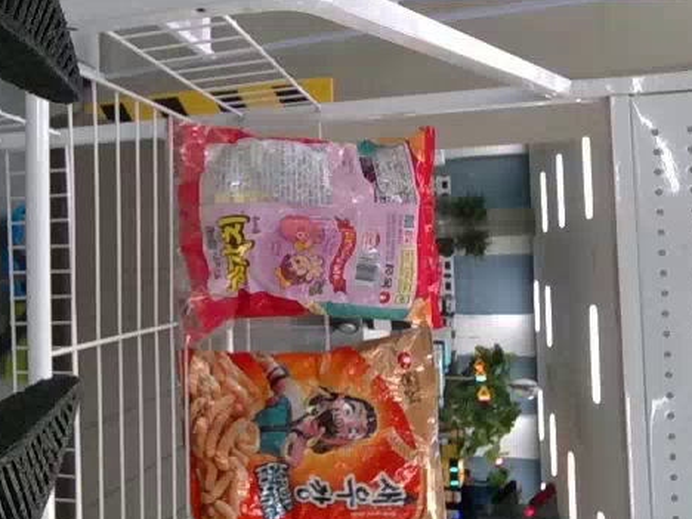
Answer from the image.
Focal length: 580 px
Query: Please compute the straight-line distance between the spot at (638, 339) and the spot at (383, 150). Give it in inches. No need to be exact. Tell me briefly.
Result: Around 10 inches.
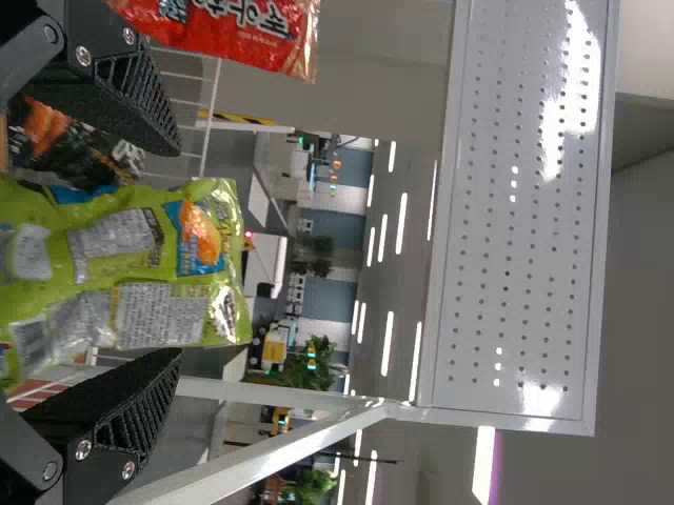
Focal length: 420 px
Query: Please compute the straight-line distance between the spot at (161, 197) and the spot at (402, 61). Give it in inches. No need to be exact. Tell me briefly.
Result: Around 54 inches.
